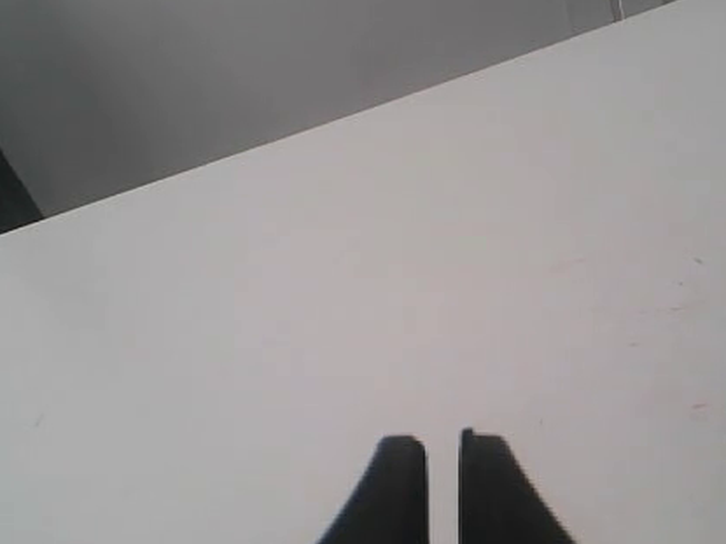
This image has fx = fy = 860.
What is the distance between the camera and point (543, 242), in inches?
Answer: 19.7
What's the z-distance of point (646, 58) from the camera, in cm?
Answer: 62.3
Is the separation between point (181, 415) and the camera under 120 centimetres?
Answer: yes
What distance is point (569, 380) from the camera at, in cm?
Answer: 41.8
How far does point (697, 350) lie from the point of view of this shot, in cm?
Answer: 40.4
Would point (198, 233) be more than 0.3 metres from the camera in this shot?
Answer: yes
